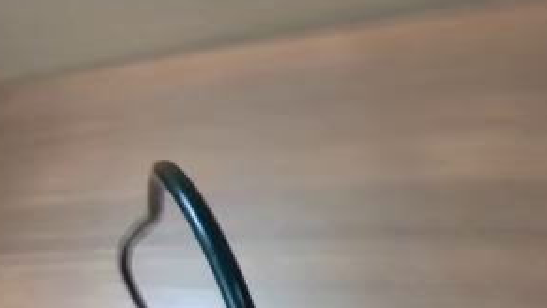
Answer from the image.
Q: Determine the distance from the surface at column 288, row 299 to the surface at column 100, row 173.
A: Approximately 11.2 in
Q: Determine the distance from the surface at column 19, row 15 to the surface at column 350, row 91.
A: Approximately 16.6 in
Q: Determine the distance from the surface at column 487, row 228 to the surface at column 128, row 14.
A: Approximately 17.8 in
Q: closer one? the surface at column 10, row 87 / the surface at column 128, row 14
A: The surface at column 128, row 14
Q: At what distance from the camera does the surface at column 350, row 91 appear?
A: Approximately 22.0 in
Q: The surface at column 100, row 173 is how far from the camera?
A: Approximately 25.3 in
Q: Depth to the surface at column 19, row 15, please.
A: Approximately 28.8 in
